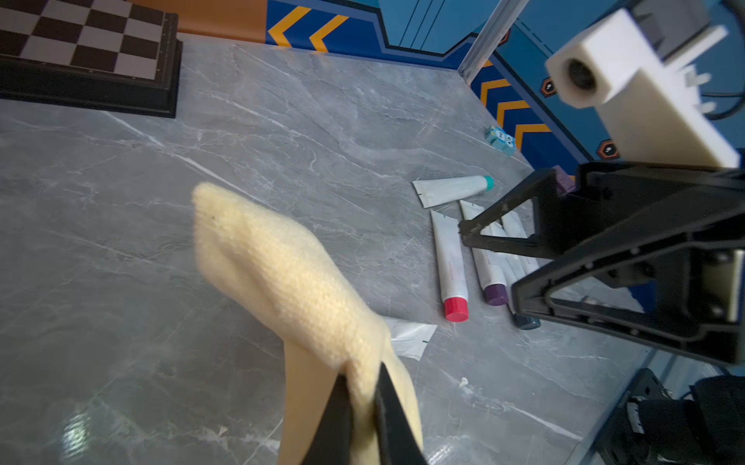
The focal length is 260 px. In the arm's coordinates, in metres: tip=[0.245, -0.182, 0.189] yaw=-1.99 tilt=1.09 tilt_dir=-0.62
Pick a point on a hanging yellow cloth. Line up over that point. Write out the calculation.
Hanging yellow cloth: pixel (290, 281)
Going straight down, the gripper lands at: (293, 396)
Error right in the picture ~ -0.033 m
Error up in the picture ~ 0.024 m
Picture right, in the arm's axes = (cos(yaw), sin(yaw)) = (cos(-1.99), sin(-1.99)) = (-0.407, -0.913)
Picture up, in the arm's axes = (-sin(yaw), cos(yaw)) = (0.913, -0.407)
Move = error right * picture right + error up * picture up = -0.033 * (-0.407, -0.913) + 0.024 * (0.913, -0.407) = (0.035, 0.020) m
Target = tip + move = (0.245, -0.182) + (0.035, 0.020) = (0.280, -0.162) m
Length of the move = sqrt(0.035**2 + 0.020**2) = 0.040 m
Lined up before moving (within 0.02 m)? 0.040 >= 0.02, so no
